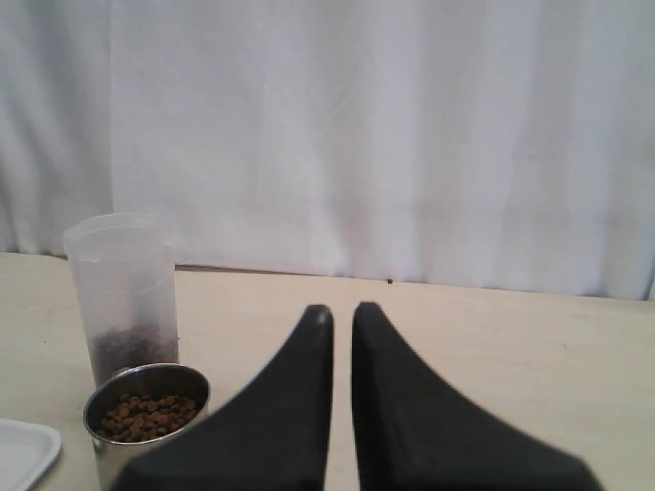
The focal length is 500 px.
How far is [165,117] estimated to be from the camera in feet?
2.256

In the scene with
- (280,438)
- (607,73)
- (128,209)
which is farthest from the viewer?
(128,209)

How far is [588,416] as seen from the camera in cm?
46.3

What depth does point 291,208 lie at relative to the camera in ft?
2.334

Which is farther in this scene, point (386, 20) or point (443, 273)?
point (443, 273)

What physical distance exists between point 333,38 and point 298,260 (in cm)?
30.9

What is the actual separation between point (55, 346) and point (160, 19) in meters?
0.409

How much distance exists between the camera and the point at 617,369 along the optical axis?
0.534 meters

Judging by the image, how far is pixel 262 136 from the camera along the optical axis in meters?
0.679

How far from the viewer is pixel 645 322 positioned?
2.082 feet

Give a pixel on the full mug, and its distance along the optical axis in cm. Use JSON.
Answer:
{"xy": [144, 410], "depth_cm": 37.6}

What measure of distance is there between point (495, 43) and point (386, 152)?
0.593 feet

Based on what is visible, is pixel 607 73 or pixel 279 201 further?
pixel 279 201

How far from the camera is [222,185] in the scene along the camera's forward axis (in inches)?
28.11

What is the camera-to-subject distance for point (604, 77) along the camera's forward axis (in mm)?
592

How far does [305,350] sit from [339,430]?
0.381m

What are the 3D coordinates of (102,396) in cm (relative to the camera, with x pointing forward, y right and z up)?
(36.8, -16.1, -12.3)

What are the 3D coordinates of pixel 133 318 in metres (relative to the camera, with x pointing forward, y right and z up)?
(0.411, -0.156, -0.075)
